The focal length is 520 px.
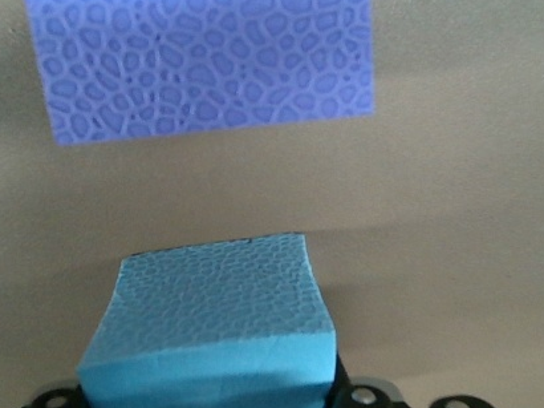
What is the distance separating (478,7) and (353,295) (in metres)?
0.096

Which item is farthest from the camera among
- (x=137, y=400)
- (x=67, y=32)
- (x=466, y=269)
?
(x=466, y=269)

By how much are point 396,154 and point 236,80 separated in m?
0.076

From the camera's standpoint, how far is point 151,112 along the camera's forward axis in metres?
0.096

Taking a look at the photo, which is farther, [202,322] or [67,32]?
[202,322]

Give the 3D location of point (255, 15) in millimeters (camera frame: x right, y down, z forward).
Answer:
(-3, -34, 90)

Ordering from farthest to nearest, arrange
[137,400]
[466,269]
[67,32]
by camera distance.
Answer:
[466,269], [137,400], [67,32]

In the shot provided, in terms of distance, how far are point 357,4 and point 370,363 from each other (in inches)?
5.19

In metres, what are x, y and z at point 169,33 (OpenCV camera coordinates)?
(-0.018, -0.030, 0.090)

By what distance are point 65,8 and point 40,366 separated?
5.29 inches

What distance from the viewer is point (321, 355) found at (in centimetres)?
12.1

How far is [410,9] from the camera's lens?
0.139 metres

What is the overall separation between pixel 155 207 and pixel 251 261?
0.034 m

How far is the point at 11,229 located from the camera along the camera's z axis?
157 millimetres

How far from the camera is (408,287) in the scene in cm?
17.5

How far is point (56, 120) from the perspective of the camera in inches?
3.75

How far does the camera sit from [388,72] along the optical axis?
14.6 cm

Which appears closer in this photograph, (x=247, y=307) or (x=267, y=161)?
(x=247, y=307)

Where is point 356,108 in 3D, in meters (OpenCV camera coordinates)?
(0.017, -0.020, 0.106)

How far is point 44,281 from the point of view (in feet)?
0.540

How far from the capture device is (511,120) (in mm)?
154

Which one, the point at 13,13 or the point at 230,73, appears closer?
the point at 230,73

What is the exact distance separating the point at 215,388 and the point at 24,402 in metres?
0.101
